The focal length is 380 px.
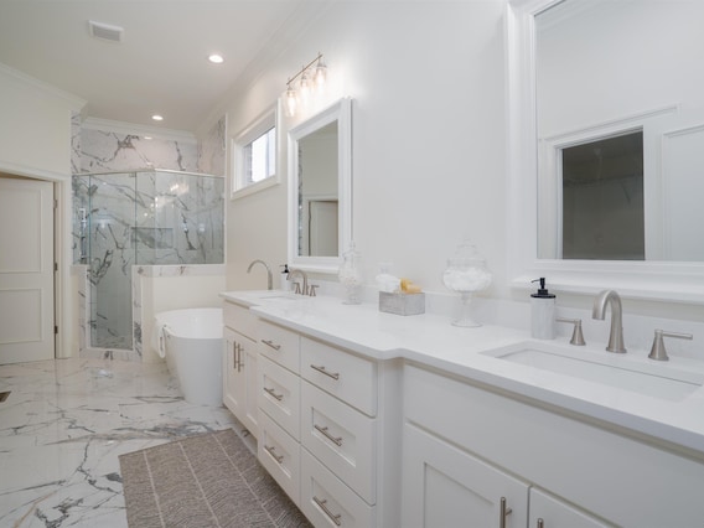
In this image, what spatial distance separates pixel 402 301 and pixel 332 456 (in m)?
0.66

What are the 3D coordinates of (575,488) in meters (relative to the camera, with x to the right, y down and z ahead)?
(0.41, 0.41, 0.69)

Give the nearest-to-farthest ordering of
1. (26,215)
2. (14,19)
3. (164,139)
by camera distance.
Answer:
(14,19) → (26,215) → (164,139)

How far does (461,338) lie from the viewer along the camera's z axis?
1.17 metres

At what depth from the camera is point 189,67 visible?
11.1 ft

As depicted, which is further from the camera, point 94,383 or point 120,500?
point 94,383

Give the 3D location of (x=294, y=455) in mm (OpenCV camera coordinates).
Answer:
(-228, 754, 1473)

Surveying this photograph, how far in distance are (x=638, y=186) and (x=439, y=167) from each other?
0.72 meters

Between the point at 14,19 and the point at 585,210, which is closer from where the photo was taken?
the point at 585,210

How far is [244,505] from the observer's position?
1.69m

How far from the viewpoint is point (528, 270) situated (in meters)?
1.28

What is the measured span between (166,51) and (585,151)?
10.8 feet

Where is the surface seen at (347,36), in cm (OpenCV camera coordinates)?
(-3, -131, 216)

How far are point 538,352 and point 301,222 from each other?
1844mm

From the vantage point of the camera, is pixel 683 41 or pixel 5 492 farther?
pixel 5 492

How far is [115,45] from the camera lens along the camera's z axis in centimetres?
301

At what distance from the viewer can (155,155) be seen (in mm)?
5130

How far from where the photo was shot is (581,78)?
1.17m

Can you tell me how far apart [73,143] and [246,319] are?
3.60 metres

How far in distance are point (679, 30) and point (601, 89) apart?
0.20m

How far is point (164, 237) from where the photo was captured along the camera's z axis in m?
4.23

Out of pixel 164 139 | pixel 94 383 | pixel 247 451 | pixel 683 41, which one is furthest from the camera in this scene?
pixel 164 139

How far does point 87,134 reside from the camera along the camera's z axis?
4.67m
